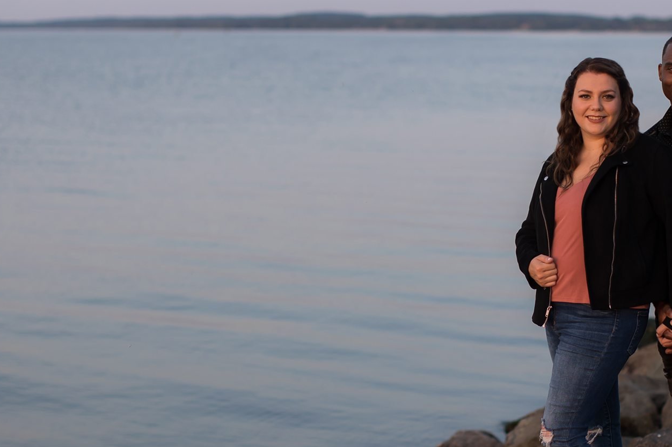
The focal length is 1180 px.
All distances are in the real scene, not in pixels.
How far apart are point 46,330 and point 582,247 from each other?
916 centimetres

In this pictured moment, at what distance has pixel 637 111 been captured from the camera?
12.6 ft

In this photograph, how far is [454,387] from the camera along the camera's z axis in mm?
10355

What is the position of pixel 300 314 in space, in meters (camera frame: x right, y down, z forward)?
(-0.38, 0.97, 12.56)

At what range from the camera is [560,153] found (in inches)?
151

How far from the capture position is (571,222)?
3.77 metres

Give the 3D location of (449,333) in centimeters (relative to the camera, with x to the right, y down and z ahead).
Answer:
(117, 113, 1204)

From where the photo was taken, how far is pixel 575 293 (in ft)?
12.4

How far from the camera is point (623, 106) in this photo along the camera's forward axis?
12.3 ft

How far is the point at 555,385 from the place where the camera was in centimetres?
384

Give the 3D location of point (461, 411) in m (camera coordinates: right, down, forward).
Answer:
(1.05, 1.58, 9.78)

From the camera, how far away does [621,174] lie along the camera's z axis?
12.1 ft

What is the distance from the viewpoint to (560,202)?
3.81 meters
